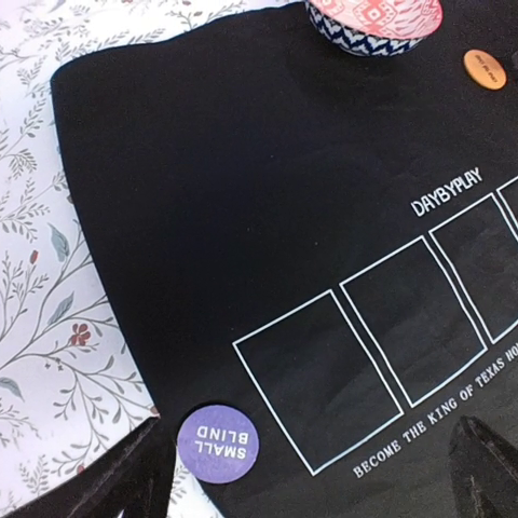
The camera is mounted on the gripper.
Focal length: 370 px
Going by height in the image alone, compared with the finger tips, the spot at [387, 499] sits lower.
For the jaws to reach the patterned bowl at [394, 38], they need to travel 5.8 centimeters to the right, 12.9 centimeters up and 21.0 centimeters forward.
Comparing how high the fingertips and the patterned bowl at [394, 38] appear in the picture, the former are lower.
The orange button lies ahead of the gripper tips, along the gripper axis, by 29.1 centimeters.
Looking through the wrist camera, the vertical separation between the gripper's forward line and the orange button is 11.8 centimeters up.
